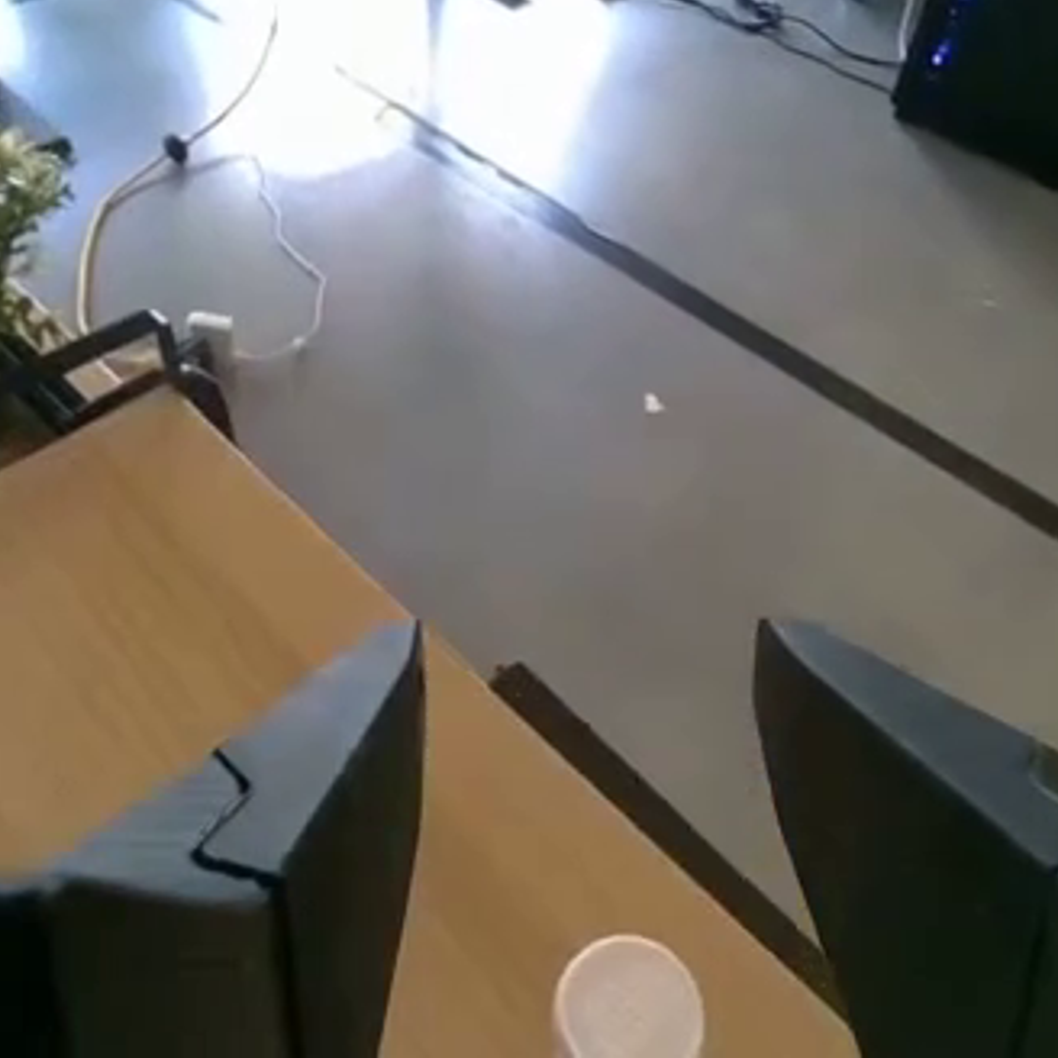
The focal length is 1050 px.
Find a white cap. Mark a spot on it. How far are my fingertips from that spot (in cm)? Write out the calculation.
Where the fingertips would meet: pixel (610, 656), depth ≈ 10.9 cm
White cap: pixel (627, 1008), depth ≈ 18.4 cm
Forward = object depth - fingertip depth = 18.4 - 10.9 = 7.5 cm
Right of the fingertips ≈ 1.0 cm
Down from the fingertips ≈ 7.5 cm
Total distance = √(forward² + right² + down²) = √(7.5² + 1.0² + 7.5²) = 10.7 cm
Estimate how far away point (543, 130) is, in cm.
237.0
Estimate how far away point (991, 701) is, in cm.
144.7
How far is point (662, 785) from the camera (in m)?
1.338
